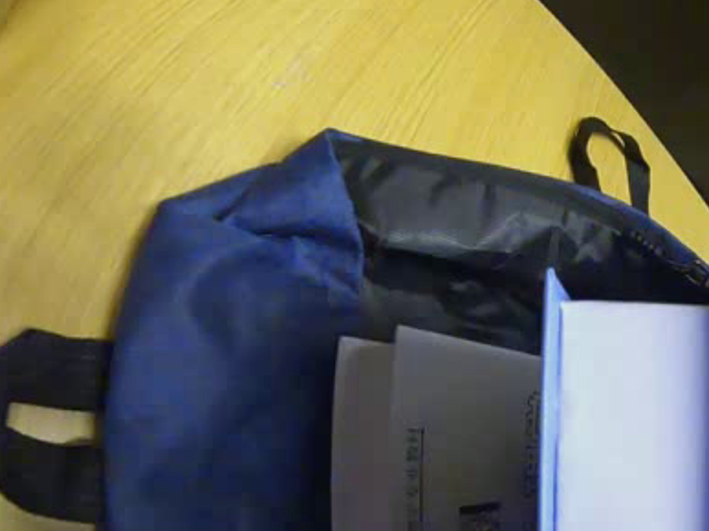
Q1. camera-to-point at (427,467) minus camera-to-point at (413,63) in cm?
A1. -14.0 centimeters

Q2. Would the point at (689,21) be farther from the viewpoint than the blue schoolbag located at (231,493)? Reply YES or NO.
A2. YES

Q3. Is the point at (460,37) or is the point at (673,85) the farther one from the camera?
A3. the point at (673,85)

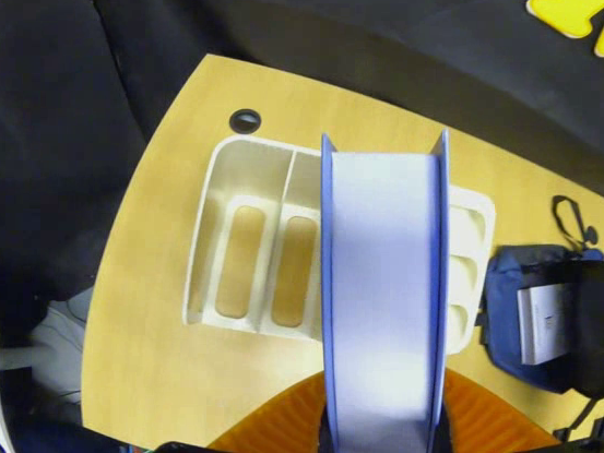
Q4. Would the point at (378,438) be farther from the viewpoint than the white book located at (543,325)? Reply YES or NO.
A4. NO

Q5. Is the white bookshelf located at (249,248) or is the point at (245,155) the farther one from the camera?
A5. the white bookshelf located at (249,248)

